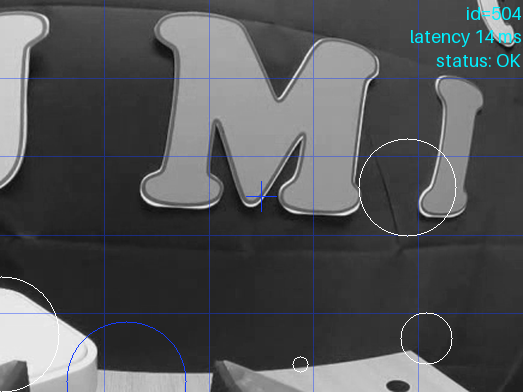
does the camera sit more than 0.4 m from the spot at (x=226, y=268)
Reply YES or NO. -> YES
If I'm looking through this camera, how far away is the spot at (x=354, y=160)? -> I'd estimate 0.642 m.
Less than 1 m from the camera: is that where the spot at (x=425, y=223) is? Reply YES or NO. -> YES
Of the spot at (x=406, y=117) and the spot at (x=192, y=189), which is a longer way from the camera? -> Looks like the spot at (x=406, y=117).
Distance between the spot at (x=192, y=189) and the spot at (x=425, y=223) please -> Roughly 0.477 m in a straight line.
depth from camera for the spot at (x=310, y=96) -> I'd say 0.600 m.
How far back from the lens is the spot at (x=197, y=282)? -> Close to 0.600 m.
